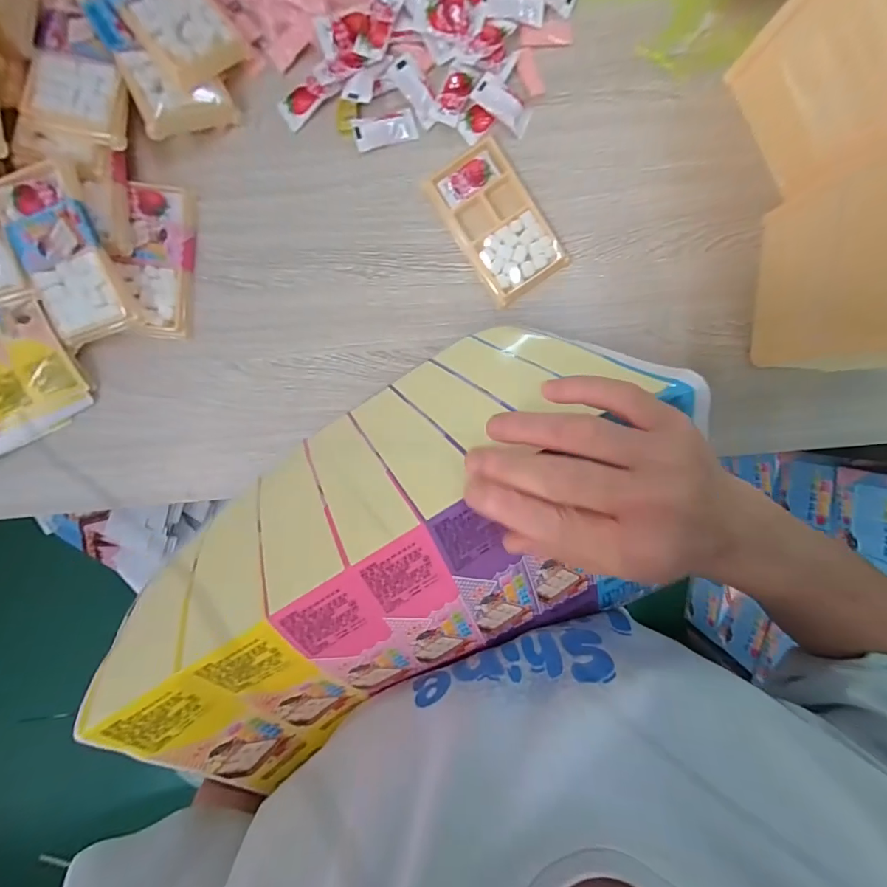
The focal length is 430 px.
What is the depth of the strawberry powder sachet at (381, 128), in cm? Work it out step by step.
Edges: (353, 138), (416, 122)
Actual span ≈ 5.8 cm
Span in the image = √((416 - 353)² + (138 - 122)²) = 65 px
Distance from the camera = focal length · actual span / span in the image = 430 · 5.8 / 65 = 38.4 cm
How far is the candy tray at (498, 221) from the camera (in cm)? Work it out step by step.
Edges: (456, 159), (538, 283)
Actual span ≈ 13.5 cm
Span in the image = √((538 - 456)² + (283 - 159)²) = 149 px
Distance from the camera = focal length · actual span / span in the image = 430 · 13.5 / 149 = 39.0 cm
